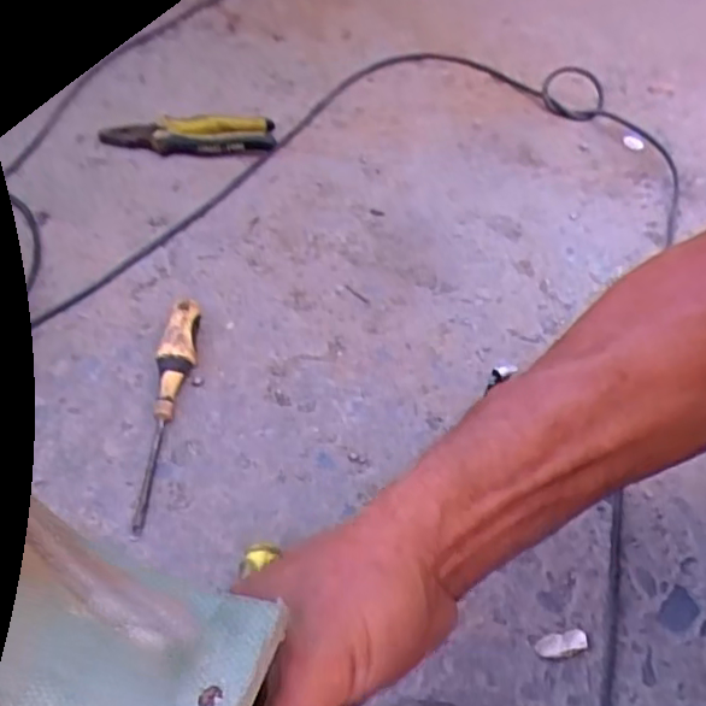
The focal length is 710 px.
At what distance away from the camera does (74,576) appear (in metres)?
0.27

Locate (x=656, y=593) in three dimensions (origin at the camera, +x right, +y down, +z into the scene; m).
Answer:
(0.224, 0.178, 0.524)

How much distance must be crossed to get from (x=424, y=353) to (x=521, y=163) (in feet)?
1.08

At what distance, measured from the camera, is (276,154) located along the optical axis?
0.83 m

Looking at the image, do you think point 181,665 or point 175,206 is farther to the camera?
point 175,206

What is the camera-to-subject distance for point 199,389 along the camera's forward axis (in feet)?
2.00

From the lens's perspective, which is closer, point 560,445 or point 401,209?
point 560,445

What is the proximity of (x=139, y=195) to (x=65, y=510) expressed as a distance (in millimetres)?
367

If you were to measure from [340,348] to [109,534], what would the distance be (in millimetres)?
251

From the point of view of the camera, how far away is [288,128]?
0.87 meters

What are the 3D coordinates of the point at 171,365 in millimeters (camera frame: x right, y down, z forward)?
(-153, 11, 599)

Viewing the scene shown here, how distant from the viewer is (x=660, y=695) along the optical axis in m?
0.48

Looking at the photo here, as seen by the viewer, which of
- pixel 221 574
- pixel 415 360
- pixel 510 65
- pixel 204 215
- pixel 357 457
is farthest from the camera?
pixel 510 65

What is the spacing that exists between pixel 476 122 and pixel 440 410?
0.44 metres

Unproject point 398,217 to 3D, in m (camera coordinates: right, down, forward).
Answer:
(0.048, -0.143, 0.749)

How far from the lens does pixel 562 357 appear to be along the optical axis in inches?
12.53

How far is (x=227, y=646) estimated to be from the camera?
23.1cm

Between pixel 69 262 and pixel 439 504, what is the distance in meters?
0.54

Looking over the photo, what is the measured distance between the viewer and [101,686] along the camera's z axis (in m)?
0.24

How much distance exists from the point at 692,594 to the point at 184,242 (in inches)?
21.74

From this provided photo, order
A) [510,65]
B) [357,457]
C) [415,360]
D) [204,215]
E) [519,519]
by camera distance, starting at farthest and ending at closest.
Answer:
[510,65] → [204,215] → [415,360] → [357,457] → [519,519]

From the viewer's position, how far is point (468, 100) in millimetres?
923

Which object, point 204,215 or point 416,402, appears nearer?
point 416,402
